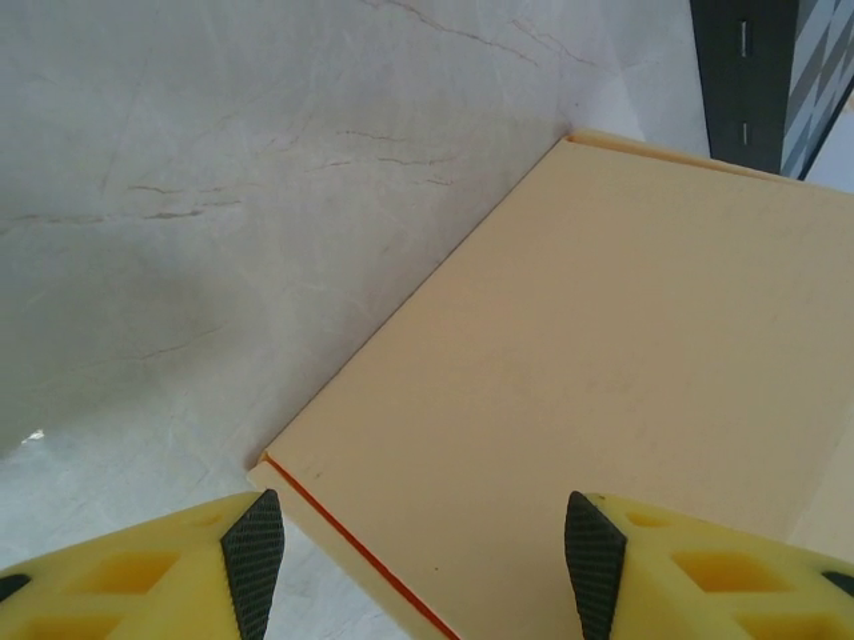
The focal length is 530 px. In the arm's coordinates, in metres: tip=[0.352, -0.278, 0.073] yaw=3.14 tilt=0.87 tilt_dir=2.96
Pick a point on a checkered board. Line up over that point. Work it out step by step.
Checkered board: pixel (822, 66)
Spot straight below the gripper: (247, 390)
Gap right in the picture: about 0.321 m
Gap up in the picture: about 0.039 m
Picture right, in the arm's axes = (cos(yaw), sin(yaw)) = (cos(3.14), sin(3.14)) = (-1.000, 0.002)
Picture up, in the arm's axes = (-sin(yaw), cos(yaw)) = (-0.002, -1.000)
Move = gap right * picture right + gap up * picture up = 0.321 * (-1.000, 0.002) + 0.039 * (-0.002, -1.000) = (-0.321, -0.038) m
New position = tip + move = (0.352, -0.278) + (-0.321, -0.038) = (0.031, -0.316) m
Length of the move = sqrt((-0.321)^2 + (-0.038)^2) = 0.323 m
Lined up already (within 0.02 m)? 0.323 >= 0.02, so no
